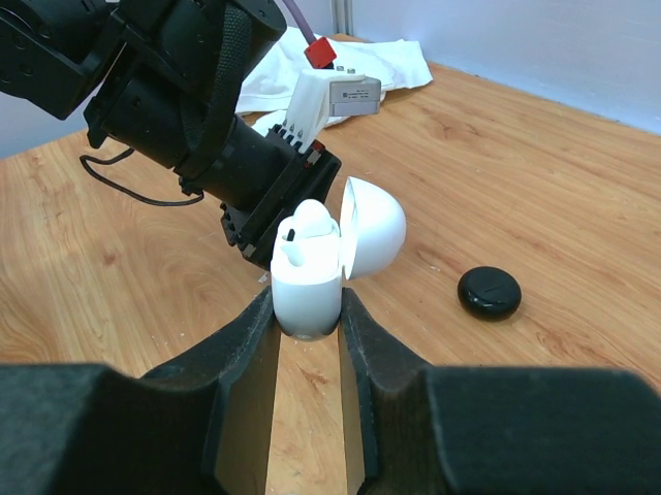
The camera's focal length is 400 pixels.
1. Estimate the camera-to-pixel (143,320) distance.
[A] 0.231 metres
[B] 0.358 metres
[B]
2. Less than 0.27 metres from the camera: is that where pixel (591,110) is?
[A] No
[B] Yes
[A]
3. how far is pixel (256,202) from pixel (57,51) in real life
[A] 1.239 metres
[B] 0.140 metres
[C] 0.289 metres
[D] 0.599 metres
[B]
